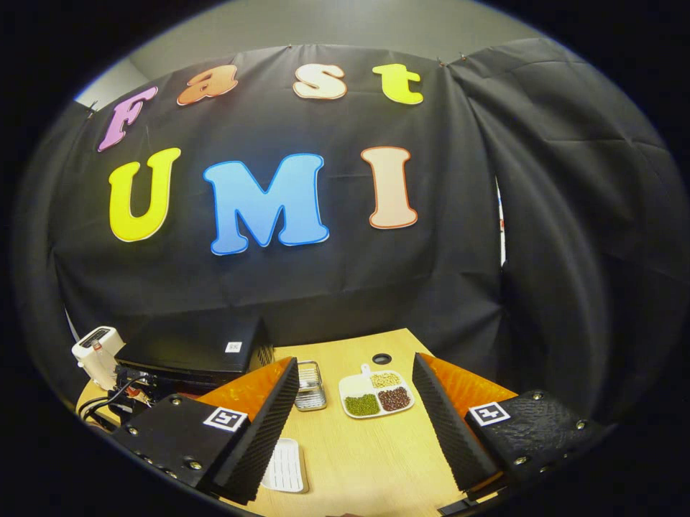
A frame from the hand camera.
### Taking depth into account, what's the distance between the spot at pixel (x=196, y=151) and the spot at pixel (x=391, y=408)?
918 millimetres

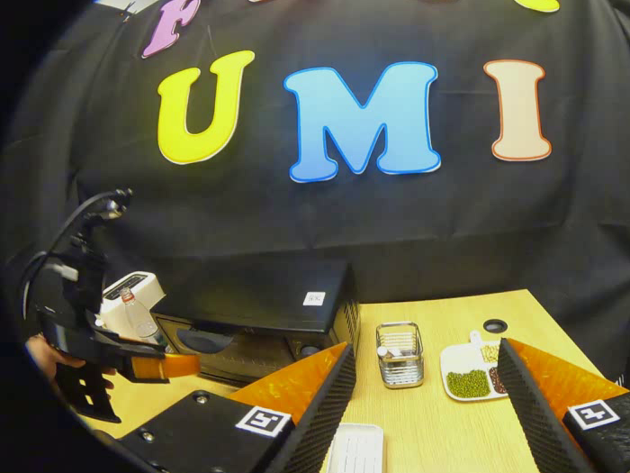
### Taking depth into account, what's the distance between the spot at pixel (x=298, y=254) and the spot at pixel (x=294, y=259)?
17 millimetres

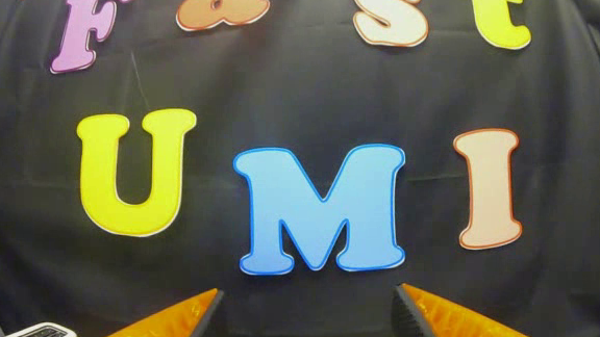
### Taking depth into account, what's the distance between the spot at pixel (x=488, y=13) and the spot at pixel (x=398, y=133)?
451 millimetres

